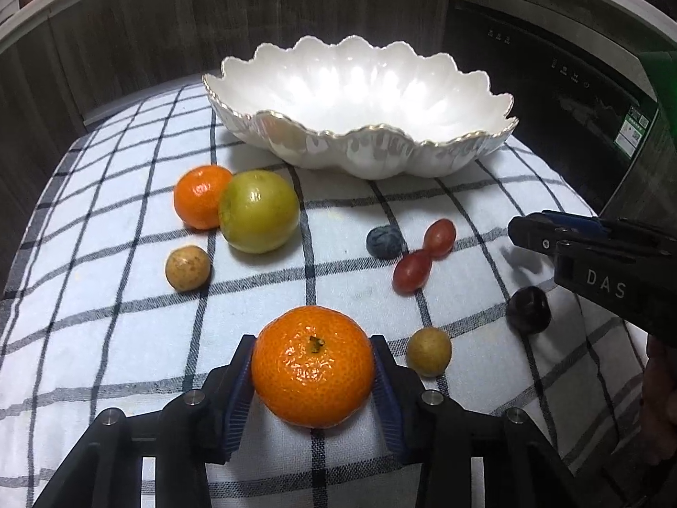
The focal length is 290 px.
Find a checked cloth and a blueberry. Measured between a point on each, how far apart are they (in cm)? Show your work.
Checked cloth: at (101, 325), depth ~ 14.5 cm
Blueberry: at (384, 242), depth ~ 16.7 cm
Gap across the image ~ 17.9 cm
Depth gap = 16.7 - 14.5 = 2.2 cm
Straight-line distance = sqrt(gap across the image**2 + depth gap**2) = sqrt(17.9**2 + 2.2**2) = 18.0 cm
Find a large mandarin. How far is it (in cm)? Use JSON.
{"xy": [312, 368], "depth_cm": 8.9}
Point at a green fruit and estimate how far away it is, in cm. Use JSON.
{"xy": [259, 210], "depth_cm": 14.8}
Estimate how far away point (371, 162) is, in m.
0.165
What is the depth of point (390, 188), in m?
0.215
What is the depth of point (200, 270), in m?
0.154
